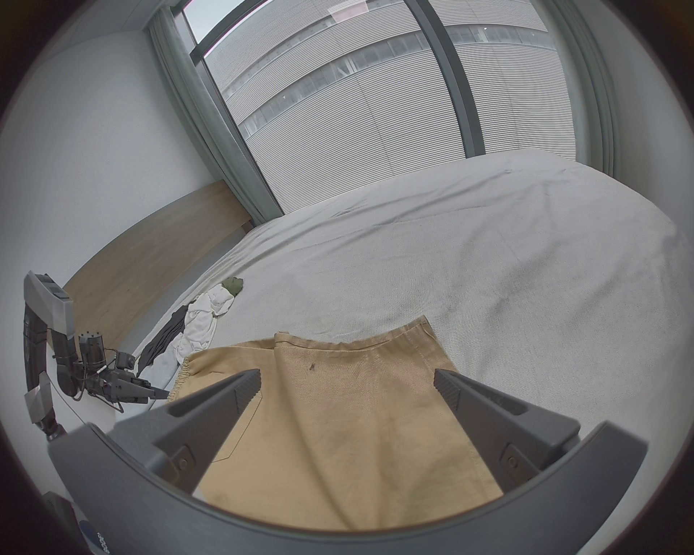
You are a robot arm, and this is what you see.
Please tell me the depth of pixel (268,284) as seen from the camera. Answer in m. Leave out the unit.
0.462
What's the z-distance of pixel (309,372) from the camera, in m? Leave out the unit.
0.181
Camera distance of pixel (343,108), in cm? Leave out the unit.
84.6
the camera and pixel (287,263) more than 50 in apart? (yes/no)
no
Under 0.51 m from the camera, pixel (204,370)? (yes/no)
yes
